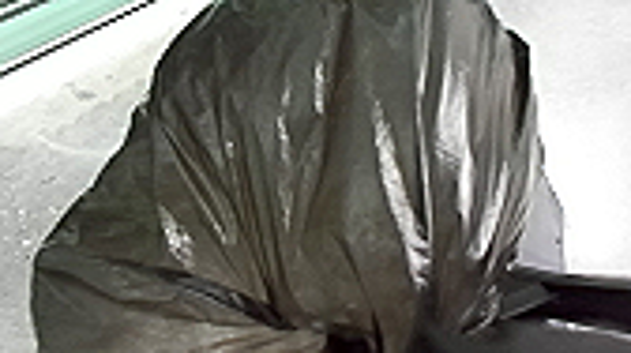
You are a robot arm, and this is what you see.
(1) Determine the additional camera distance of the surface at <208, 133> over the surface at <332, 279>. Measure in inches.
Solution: 0.8
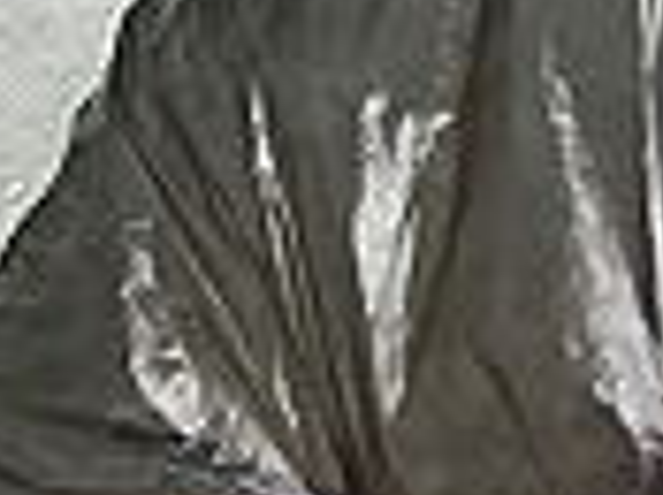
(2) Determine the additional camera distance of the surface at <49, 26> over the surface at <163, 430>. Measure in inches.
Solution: 21.9
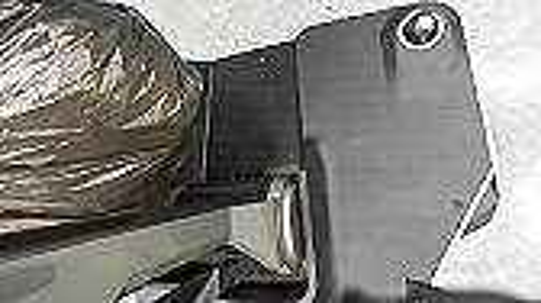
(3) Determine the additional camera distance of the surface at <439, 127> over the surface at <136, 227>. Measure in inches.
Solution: 7.3
